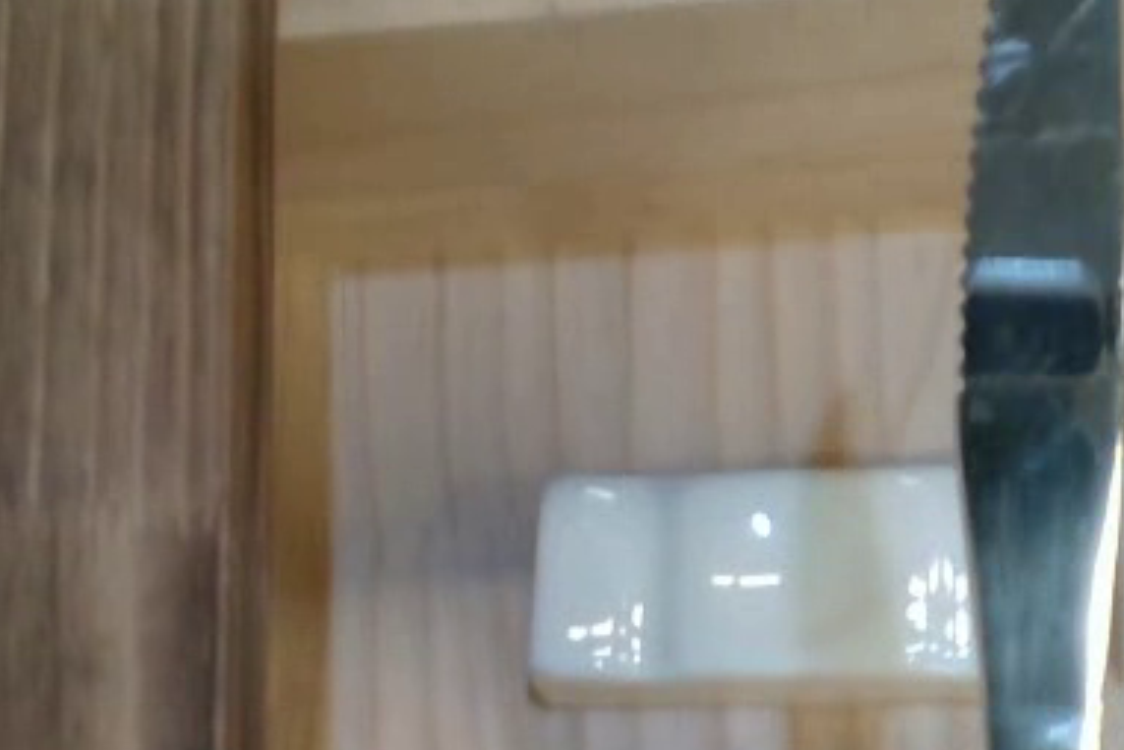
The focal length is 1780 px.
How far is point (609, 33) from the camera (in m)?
0.29
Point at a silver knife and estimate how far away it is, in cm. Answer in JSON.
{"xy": [1042, 394], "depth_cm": 16.2}
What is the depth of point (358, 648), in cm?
35.6
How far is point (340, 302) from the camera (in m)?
0.37
